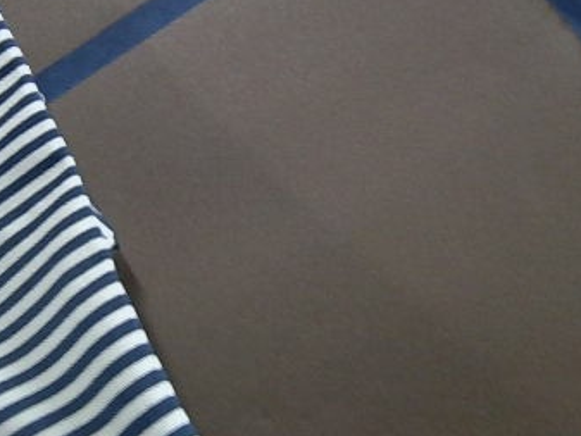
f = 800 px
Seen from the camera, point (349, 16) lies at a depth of 225 millimetres.
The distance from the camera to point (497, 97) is 219 millimetres.
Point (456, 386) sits 207 millimetres from the camera.
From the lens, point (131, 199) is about 219 millimetres away.
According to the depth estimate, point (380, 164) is 218 millimetres from the camera.
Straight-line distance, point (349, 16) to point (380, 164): 44 millimetres.
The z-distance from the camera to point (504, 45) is 222 millimetres.
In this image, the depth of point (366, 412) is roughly 206 millimetres.
